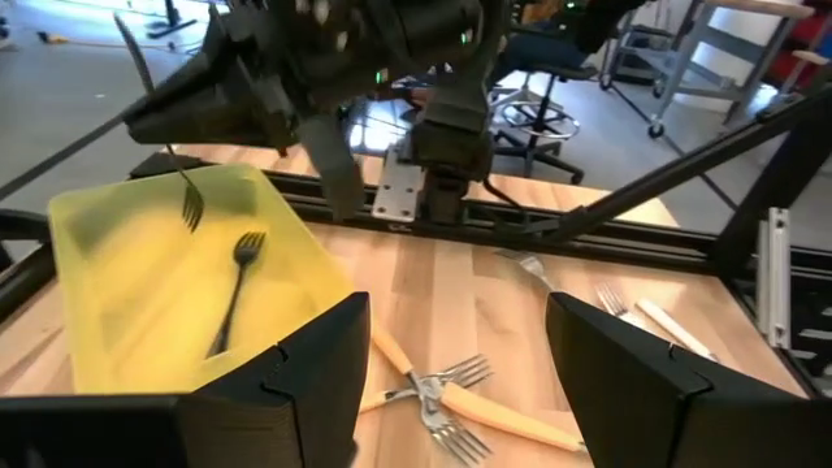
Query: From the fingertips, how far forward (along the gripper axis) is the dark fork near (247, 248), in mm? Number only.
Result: 312
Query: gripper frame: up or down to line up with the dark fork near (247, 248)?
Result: down
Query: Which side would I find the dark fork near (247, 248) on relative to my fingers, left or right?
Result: left
